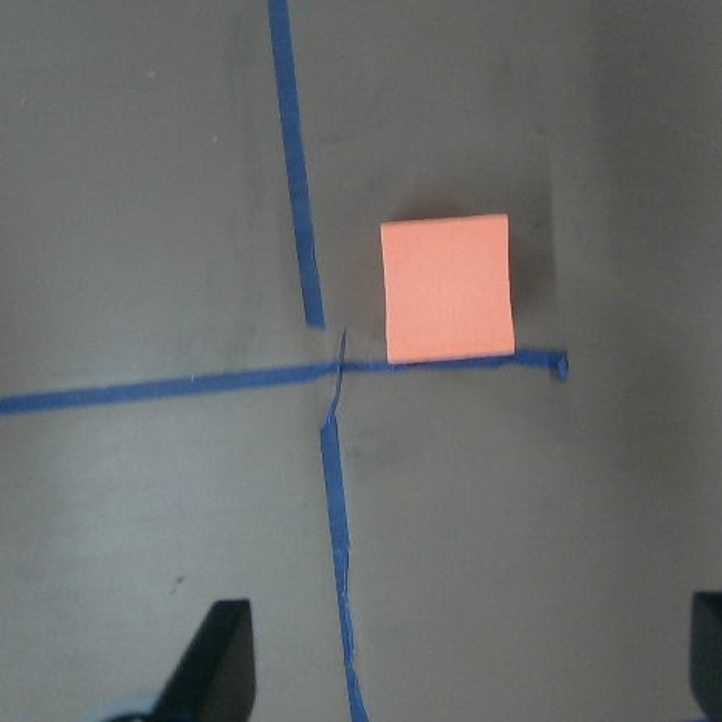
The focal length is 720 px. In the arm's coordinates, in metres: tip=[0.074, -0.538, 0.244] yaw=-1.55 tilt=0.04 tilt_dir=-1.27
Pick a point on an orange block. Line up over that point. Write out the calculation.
Orange block: at (446, 268)
Going straight down, the gripper lands at: (421, 417)
Error right in the image ≈ 0.011 m
Error up in the image ≈ 0.080 m
Image right, in the arm's axes = (cos(yaw), sin(yaw)) = (cos(-1.55), sin(-1.55)) = (0.021, -1.000)
Image up, in the arm's axes = (-sin(yaw), cos(yaw)) = (1.000, 0.021)
Move = error right · image right + error up · image up = 0.011 · (0.021, -1.000) + 0.080 · (1.000, 0.021) = (0.080, -0.009) m
Goal = tip + move = (0.074, -0.538) + (0.080, -0.009) = (0.154, -0.547) m
Length of the move = √(0.080² + (-0.009)²) = 0.081 m
Lined up to begin with (within 0.02 m)? 0.081 ≥ 0.02, so no
